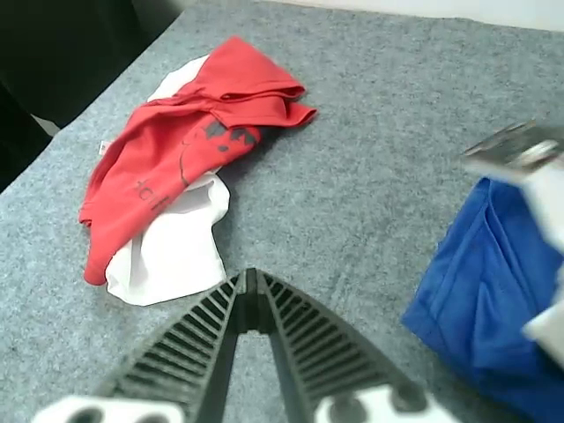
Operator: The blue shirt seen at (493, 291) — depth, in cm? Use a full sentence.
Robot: The camera sees the blue shirt seen at (493, 291) at a depth of 25.3 cm.
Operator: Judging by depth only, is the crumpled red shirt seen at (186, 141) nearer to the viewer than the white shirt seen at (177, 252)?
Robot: Nope.
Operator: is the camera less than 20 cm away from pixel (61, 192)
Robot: Nope.
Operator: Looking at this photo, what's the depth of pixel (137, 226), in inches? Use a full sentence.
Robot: The camera is separated from pixel (137, 226) by 12.9 in.
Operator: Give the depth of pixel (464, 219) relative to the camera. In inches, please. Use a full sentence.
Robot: Relative to the camera, pixel (464, 219) sits at a depth of 11.1 in.
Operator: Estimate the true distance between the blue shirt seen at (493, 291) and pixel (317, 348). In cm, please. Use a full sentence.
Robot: A string stretched from the blue shirt seen at (493, 291) to pixel (317, 348) would measure 20.3 cm.
